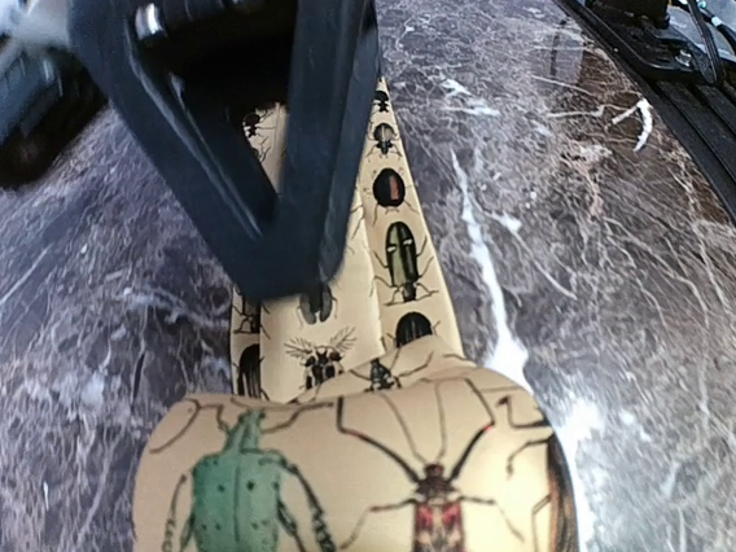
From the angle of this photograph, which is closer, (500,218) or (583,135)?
(500,218)

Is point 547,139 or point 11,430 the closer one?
point 11,430

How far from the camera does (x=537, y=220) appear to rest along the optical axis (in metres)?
0.153

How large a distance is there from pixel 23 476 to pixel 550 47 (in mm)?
348

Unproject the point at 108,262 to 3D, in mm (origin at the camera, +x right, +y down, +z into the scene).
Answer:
(-110, -5, 166)

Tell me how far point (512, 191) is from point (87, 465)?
0.178 m

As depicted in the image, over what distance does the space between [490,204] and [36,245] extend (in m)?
0.215

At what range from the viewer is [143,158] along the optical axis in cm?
21.3

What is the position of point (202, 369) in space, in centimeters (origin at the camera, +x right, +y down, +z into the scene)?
(-5.1, 2.9, 13.0)

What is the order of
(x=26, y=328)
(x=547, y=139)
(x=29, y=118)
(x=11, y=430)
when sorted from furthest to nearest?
1. (x=547, y=139)
2. (x=26, y=328)
3. (x=11, y=430)
4. (x=29, y=118)

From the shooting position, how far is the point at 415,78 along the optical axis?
23.0cm

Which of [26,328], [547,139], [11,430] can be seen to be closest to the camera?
[11,430]

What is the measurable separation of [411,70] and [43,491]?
26.2 cm

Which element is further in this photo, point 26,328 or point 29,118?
point 26,328

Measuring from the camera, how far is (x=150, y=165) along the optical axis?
0.681ft

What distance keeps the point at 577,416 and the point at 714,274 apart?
0.082 meters

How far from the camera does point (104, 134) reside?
243 mm

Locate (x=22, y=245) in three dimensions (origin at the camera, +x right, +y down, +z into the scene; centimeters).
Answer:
(-18.0, -1.5, 18.3)

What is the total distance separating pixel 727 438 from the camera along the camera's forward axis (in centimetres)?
9.4

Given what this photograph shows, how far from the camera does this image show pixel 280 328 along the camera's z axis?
131 mm

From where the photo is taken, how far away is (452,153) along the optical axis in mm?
182

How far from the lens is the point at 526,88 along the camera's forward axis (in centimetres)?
21.3

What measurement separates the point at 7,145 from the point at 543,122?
0.709ft
